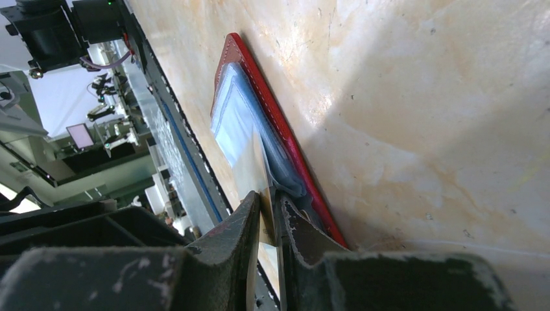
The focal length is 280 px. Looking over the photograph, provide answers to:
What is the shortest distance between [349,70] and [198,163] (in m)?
0.319

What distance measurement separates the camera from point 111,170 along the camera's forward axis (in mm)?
4904

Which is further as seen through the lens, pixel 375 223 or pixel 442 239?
pixel 375 223

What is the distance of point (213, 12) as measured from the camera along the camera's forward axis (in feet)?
0.503

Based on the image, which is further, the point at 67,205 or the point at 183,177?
the point at 183,177

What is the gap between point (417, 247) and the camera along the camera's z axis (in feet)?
0.281

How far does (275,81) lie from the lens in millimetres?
123

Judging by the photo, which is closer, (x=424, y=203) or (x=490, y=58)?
(x=490, y=58)

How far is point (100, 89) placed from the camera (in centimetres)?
350.7

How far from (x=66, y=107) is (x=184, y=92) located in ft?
13.863

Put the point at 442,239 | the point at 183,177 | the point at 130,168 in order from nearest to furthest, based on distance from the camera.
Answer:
the point at 442,239 < the point at 183,177 < the point at 130,168

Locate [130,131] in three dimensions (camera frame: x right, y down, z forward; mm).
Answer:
(-1780, -322, 3418)

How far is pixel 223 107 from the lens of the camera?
0.525 ft

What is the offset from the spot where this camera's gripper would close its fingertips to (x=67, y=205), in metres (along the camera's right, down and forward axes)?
(-0.124, 0.009, 0.022)

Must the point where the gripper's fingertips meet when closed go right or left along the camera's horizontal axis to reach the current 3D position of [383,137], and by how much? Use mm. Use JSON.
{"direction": "right", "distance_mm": 35}

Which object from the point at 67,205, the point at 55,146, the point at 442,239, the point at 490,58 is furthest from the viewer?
the point at 55,146

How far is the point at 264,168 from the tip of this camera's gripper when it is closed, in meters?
0.023

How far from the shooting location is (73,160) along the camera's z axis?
15.028 feet

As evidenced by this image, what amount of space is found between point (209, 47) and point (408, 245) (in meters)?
0.158

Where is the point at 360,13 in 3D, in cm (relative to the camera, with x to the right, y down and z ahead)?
(2.2, -3.7, 7.2)

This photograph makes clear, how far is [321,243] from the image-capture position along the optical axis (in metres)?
0.080

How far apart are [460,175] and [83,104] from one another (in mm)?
4420

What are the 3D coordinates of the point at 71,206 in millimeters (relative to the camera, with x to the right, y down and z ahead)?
(-125, 30, 170)

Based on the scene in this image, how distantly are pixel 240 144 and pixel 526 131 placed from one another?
0.418ft

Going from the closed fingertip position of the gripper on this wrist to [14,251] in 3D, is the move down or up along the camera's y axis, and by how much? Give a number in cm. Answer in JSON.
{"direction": "down", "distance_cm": 2.1}

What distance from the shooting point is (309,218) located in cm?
12.5

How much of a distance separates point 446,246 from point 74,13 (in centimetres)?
53.7
